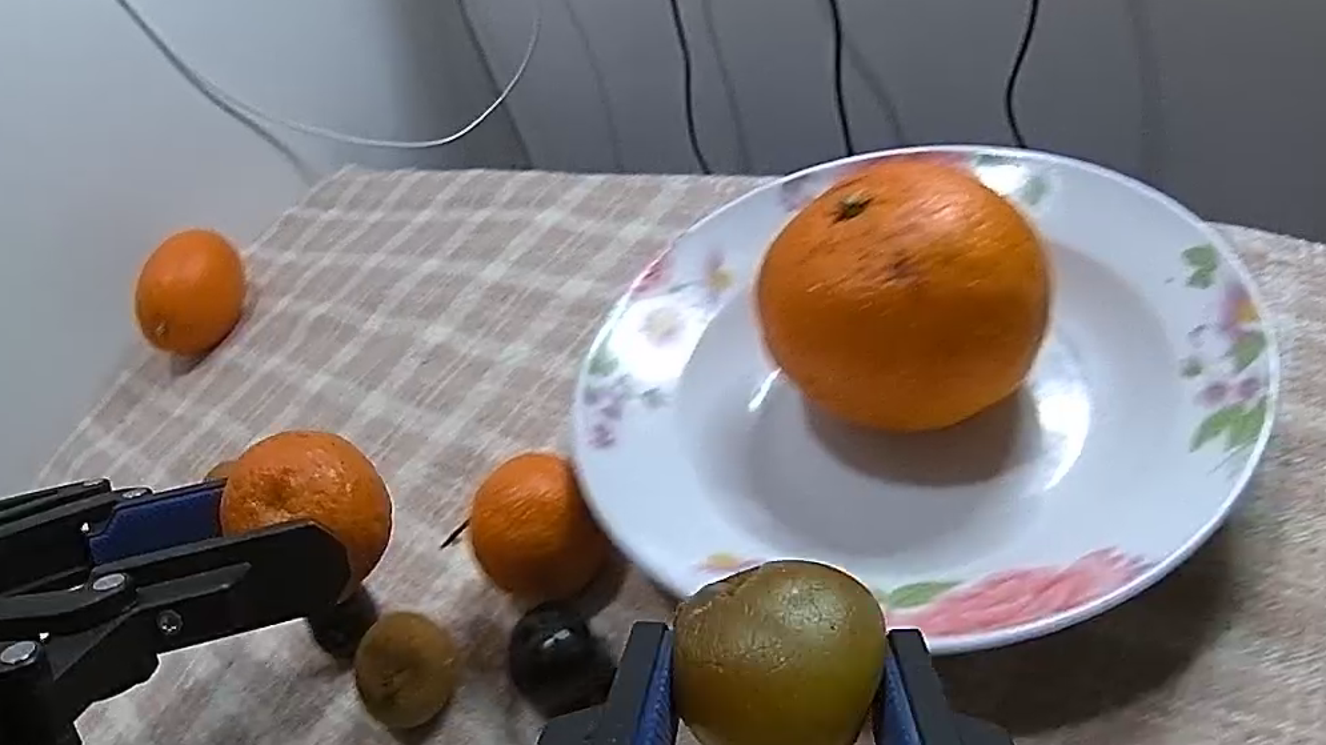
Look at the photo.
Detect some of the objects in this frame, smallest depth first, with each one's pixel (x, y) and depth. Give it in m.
- large orange fruit: [909, 295]; 0.171 m
- dark round fruit: [556, 661]; 0.176 m
- white floral plate: [1145, 411]; 0.187 m
- large orange fruit: [533, 535]; 0.188 m
- large orange fruit: [189, 292]; 0.342 m

